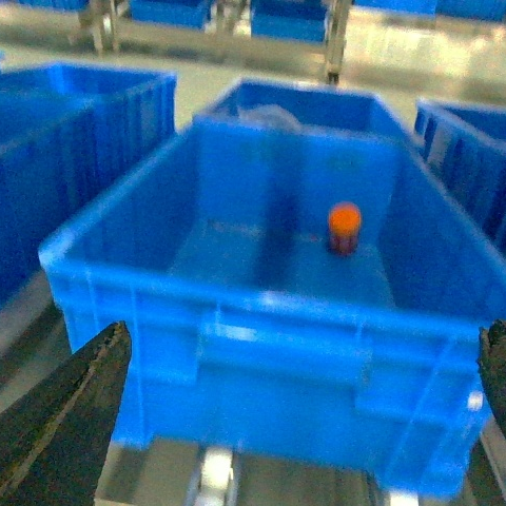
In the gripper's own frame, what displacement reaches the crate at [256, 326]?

Left by 0.5 cm; down by 9.1 cm; forward by 12.5 cm

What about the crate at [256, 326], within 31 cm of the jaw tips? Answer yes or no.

Yes

